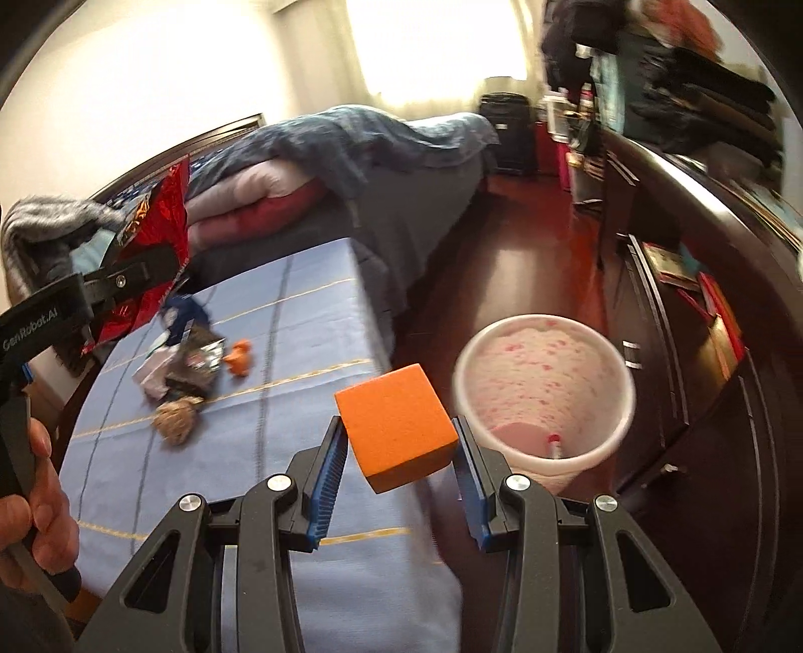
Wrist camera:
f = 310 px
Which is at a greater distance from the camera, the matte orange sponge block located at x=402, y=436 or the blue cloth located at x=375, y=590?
Looks like the blue cloth.
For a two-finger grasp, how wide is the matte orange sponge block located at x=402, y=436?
The matte orange sponge block located at x=402, y=436: about 3.4 cm.
